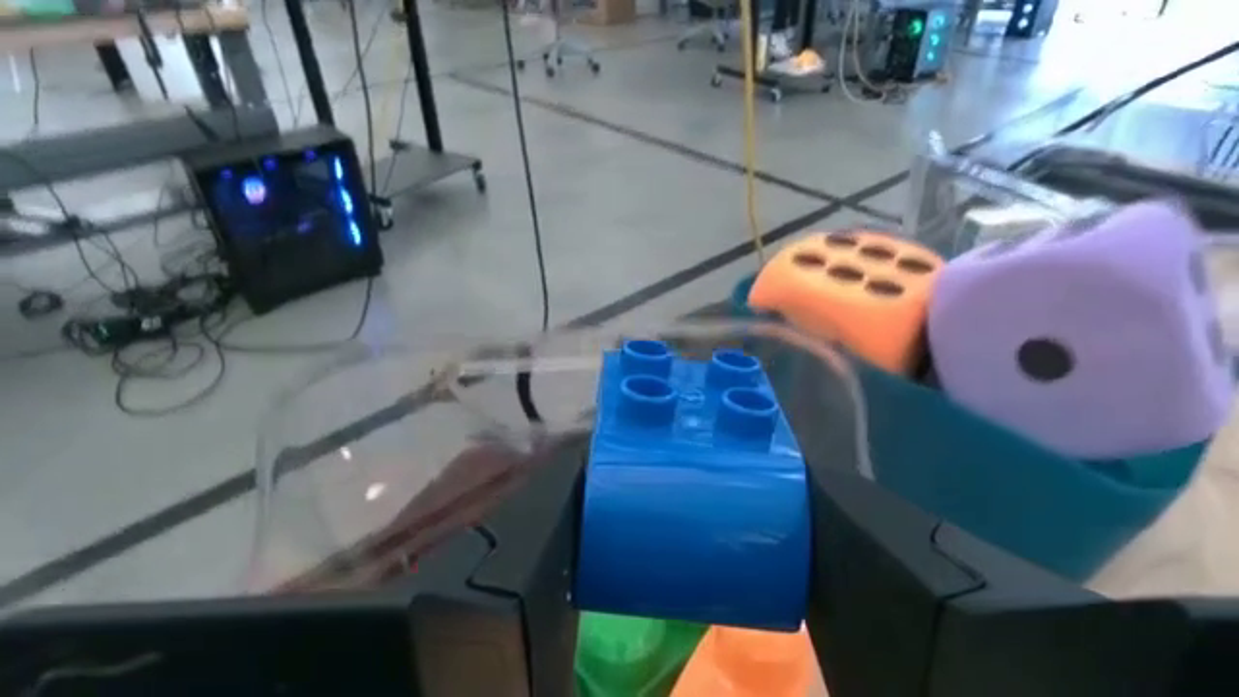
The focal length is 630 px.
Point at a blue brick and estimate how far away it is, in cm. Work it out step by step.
Position in the image: (694, 514)
Edge pixels: (586, 472), (806, 495)
Size in pixels = √((806 − 586)² + (495 − 472)²) = 221 px
Real size ≈ 3.1 cm
Depth = focal length × real size / size in pixels = 630 × 3.1 / 221 = 8.8 cm
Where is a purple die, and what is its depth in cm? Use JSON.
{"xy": [1077, 347], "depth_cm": 20.9}
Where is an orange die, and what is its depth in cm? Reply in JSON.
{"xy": [845, 281], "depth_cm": 27.8}
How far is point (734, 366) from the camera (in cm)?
11.1
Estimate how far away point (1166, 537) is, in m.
0.260
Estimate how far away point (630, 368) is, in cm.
11.0
